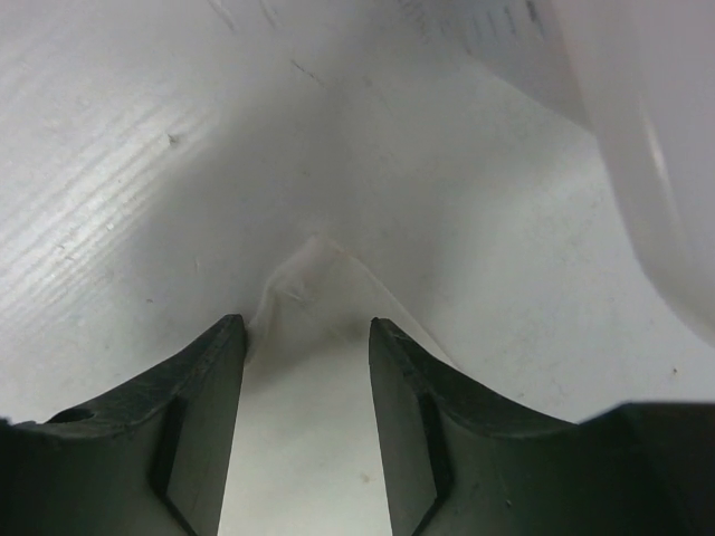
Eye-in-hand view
farther from camera: the spot at pixel (80, 413) or the spot at pixel (248, 501)? Return JSON. -> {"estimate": "spot at pixel (248, 501)"}
farther from camera: the spot at pixel (152, 150) or the spot at pixel (348, 293)? Return JSON. -> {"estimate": "spot at pixel (348, 293)"}
Looking at this photo, what's the depth of the spot at pixel (531, 37) (m)? Return JSON. -> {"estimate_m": 0.144}
How far off is the spot at pixel (80, 413) from the spot at pixel (248, 501) (m)? Return JSON. -> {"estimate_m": 0.109}
Checking: how far is the spot at pixel (152, 150) from the spot at pixel (208, 202) (m)? Return JSON. -> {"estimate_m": 0.020}
From where this photo was taken, how far away is the spot at pixel (208, 202) (m)? Return JSON. -> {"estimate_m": 0.133}
What's the camera depth reading for the spot at pixel (53, 298) (m)? Return JSON. -> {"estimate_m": 0.129}
What's the distance between the spot at pixel (53, 298) and the spot at pixel (348, 293) (m)? Return JSON. -> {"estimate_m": 0.085}
